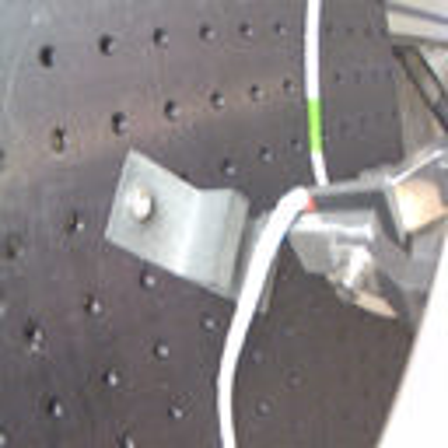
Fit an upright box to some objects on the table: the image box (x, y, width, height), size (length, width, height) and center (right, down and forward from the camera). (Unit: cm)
- gray metal bracket: [105, 150, 161, 151]; [6.2, 3.0, 2.8]; [-1.1, 0.2, 14.5] cm

